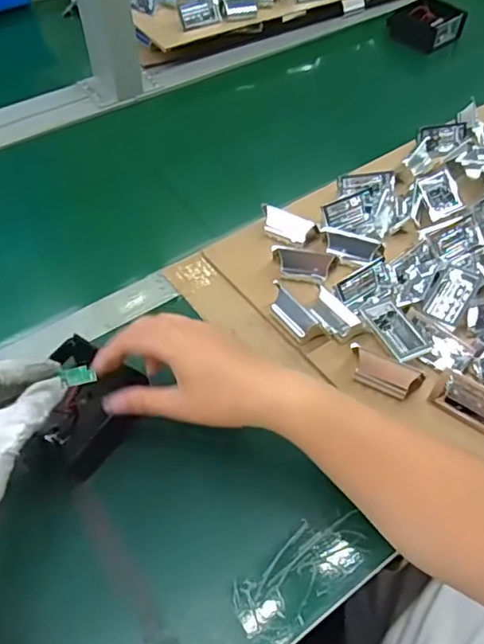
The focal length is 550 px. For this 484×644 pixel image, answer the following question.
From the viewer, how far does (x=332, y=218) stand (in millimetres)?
607

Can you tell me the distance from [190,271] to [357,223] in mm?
188

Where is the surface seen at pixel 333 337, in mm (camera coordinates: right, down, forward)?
(83, 14, 495)

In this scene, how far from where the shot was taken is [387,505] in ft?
1.242

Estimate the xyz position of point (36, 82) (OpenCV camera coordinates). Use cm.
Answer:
(-38.5, -44.9, 102.9)

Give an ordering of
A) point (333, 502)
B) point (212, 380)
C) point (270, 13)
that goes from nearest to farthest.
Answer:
point (212, 380)
point (333, 502)
point (270, 13)

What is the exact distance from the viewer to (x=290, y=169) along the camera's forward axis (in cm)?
96.1

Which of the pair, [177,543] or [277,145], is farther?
[277,145]

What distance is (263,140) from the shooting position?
94.7 centimetres

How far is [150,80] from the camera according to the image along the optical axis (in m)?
0.792

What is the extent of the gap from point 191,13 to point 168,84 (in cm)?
13.2

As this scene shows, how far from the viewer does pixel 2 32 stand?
0.965 m

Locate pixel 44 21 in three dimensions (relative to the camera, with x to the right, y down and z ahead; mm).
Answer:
(-353, -536, 981)

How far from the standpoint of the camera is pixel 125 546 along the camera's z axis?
15.76 inches

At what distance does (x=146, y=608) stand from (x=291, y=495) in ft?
0.417

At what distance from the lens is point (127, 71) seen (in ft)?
2.428

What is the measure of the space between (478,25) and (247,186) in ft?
2.289

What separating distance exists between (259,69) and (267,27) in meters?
0.073

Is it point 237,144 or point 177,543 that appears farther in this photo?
point 237,144

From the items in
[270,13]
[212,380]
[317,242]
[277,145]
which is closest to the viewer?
[212,380]

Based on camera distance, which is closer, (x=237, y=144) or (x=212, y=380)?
(x=212, y=380)

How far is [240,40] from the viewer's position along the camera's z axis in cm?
88.9

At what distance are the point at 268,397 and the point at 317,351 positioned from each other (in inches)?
5.49
